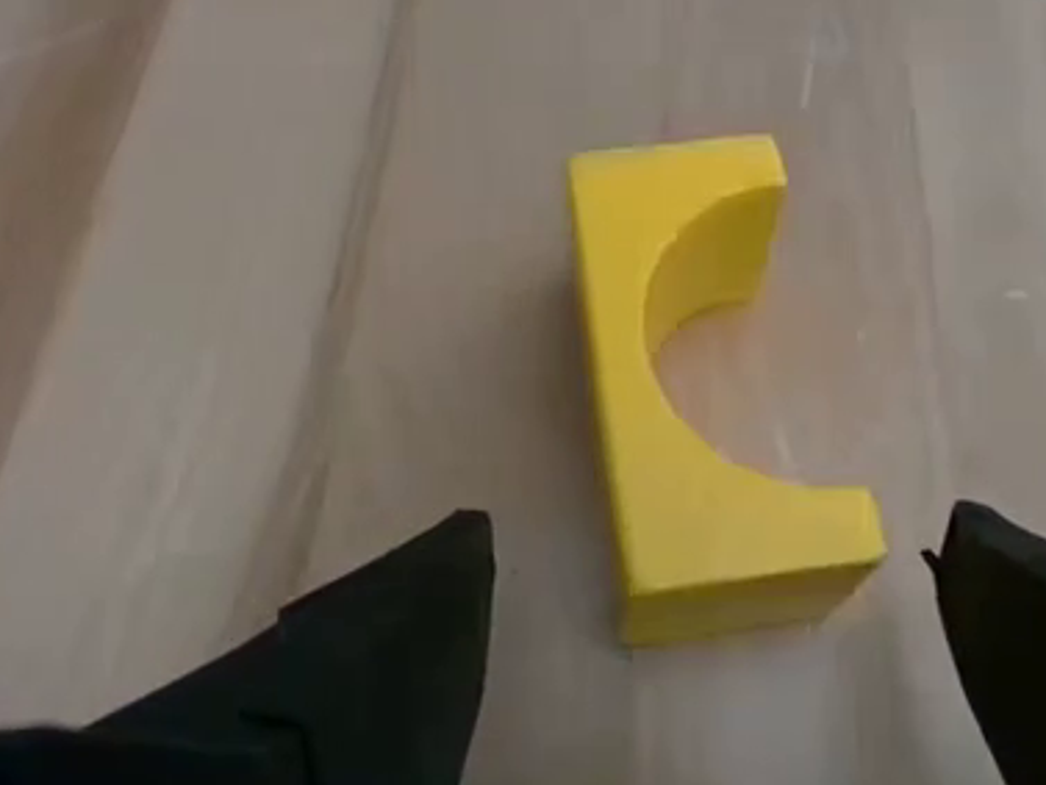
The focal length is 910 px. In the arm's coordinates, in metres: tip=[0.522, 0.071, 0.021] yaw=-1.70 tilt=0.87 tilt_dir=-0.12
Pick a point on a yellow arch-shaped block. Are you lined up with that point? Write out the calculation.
Yellow arch-shaped block: pixel (697, 520)
Going straight down, the gripper lands at: (728, 541)
Offset right in the picture ≈ -0.005 m
Offset up in the picture ≈ -0.001 m
Picture right, in the arm's axes = (cos(yaw), sin(yaw)) = (cos(-1.70), sin(-1.70)) = (-0.129, -0.992)
Picture up, in the arm's axes = (-sin(yaw), cos(yaw)) = (0.992, -0.129)
Move = offset right × picture right + offset up × picture up = -0.005 × (-0.129, -0.992) + (-0.001) × (0.992, -0.129) = (0.000, 0.005) m
Goal = tip + move = (0.522, 0.071) + (0.000, 0.005) = (0.522, 0.076) m
Length of the move = √(0.000² + 0.005²) = 0.005 m
Lined up (within 0.02 m)? 0.005 < 0.02, so yes
